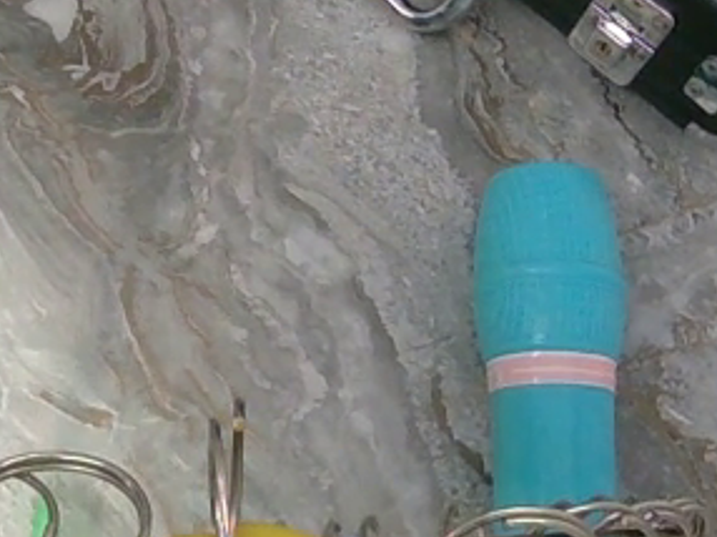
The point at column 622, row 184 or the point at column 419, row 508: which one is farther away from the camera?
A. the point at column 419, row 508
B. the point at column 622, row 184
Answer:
B
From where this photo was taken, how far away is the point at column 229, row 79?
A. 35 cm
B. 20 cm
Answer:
A
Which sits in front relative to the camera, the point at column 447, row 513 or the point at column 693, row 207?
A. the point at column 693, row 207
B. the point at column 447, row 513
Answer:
B
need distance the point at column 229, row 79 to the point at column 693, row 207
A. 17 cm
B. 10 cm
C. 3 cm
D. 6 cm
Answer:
A
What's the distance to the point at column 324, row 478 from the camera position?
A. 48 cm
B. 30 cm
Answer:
B
